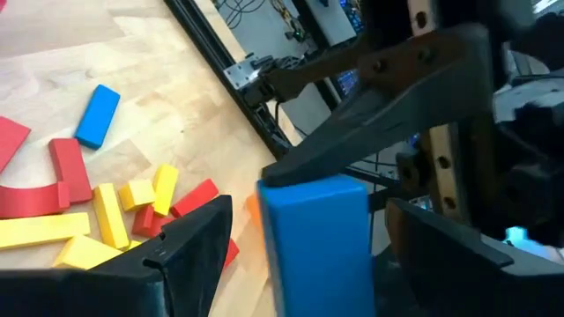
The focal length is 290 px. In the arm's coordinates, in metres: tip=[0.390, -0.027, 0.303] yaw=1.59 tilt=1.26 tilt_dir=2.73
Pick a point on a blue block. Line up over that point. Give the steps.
Blue block: pixel (313, 251)
Going straight down, the gripper lands: below the picture
Error right in the picture ≈ -0.013 m
Error up in the picture ≈ -0.023 m (measured in the arm's xy plane; from this camera angle, the point appears above the landing spot)
Picture right, in the arm's axes = (cos(yaw), sin(yaw)) = (cos(1.59), sin(1.59)) = (-0.019, 1.000)
Picture up, in the arm's axes = (-sin(yaw), cos(yaw)) = (-1.000, -0.019)
Move = error right × picture right + error up × picture up = -0.013 × (-0.019, 1.000) + (-0.023) × (-1.000, -0.019) = (0.023, -0.013) m
Target = tip + move = (0.390, -0.027) + (0.023, -0.013) = (0.413, -0.040) m
Distance to move = √(0.023² + (-0.013)²) = 0.026 m
Already lined up (within 0.02 m)? 0.026 ≥ 0.02, so no
